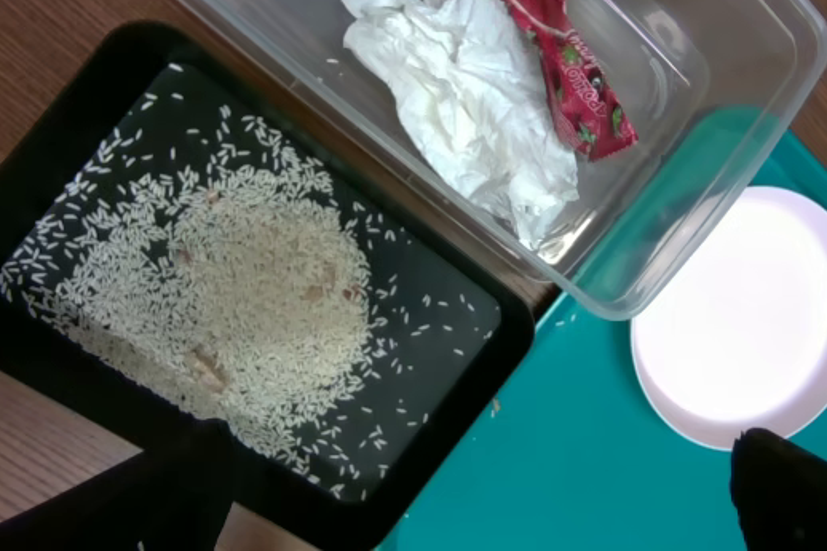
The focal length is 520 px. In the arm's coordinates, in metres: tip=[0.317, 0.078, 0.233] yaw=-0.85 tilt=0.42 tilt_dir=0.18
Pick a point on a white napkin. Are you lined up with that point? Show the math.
White napkin: pixel (441, 45)
Spot straight below the gripper: (401, 281)
Offset right in the image ~ 0.020 m
Offset up in the image ~ 0.135 m
Image right, in the arm's axes = (cos(yaw), sin(yaw)) = (cos(-0.85), sin(-0.85)) = (0.660, -0.751)
Image up, in the arm's axes = (-sin(yaw), cos(yaw)) = (0.751, 0.660)
Move = offset right * image right + offset up * image up = 0.020 * (0.660, -0.751) + 0.135 * (0.751, 0.660) = (0.115, 0.074) m
Target = tip + move = (0.317, 0.078) + (0.115, 0.074) = (0.432, 0.152) m
Length of the move = sqrt(0.115**2 + 0.074**2) = 0.137 m
Lined up (within 0.02 m)? 0.137 >= 0.02, so no
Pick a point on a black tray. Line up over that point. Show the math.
Black tray: pixel (348, 524)
Spot straight below the gripper: (401, 281)
Offset right in the image ~ -0.035 m
Offset up in the image ~ -0.155 m
Image right, in the arm's axes = (cos(yaw), sin(yaw)) = (cos(-0.85), sin(-0.85)) = (0.660, -0.751)
Image up, in the arm's axes = (-sin(yaw), cos(yaw)) = (0.751, 0.660)
Move = offset right * image right + offset up * image up = -0.035 * (0.660, -0.751) + (-0.155) * (0.751, 0.660) = (-0.140, -0.076) m
Target = tip + move = (0.317, 0.078) + (-0.140, -0.076) = (0.177, 0.002) m
Length of the move = sqrt((-0.140)**2 + (-0.076)**2) = 0.159 m
Already lined up (within 0.02 m)? 0.159 >= 0.02, so no
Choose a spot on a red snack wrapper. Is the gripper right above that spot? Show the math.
Red snack wrapper: pixel (597, 133)
Spot straight below the gripper: (401, 281)
Offset right in the image ~ 0.104 m
Offset up in the image ~ 0.088 m
Image right, in the arm's axes = (cos(yaw), sin(yaw)) = (cos(-0.85), sin(-0.85)) = (0.660, -0.751)
Image up, in the arm's axes = (-sin(yaw), cos(yaw)) = (0.751, 0.660)
Move = offset right * image right + offset up * image up = 0.104 * (0.660, -0.751) + 0.088 * (0.751, 0.660) = (0.135, -0.020) m
Target = tip + move = (0.317, 0.078) + (0.135, -0.020) = (0.452, 0.058) m
Length of the move = sqrt(0.135**2 + (-0.020)**2) = 0.136 m
Lined up (within 0.02 m)? 0.136 >= 0.02, so no
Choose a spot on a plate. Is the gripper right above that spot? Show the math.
Plate: pixel (746, 334)
Spot straight below the gripper: (401, 281)
Offset right in the image ~ 0.248 m
Offset up in the image ~ -0.043 m
Image right, in the arm's axes = (cos(yaw), sin(yaw)) = (cos(-0.85), sin(-0.85)) = (0.660, -0.751)
Image up, in the arm's axes = (-sin(yaw), cos(yaw)) = (0.751, 0.660)
Move = offset right * image right + offset up * image up = 0.248 * (0.660, -0.751) + (-0.043) * (0.751, 0.660) = (0.131, -0.215) m
Target = tip + move = (0.317, 0.078) + (0.131, -0.215) = (0.448, -0.137) m
Length of the move = sqrt(0.131**2 + (-0.215)**2) = 0.252 m
Lined up (within 0.02 m)? 0.252 >= 0.02, so no
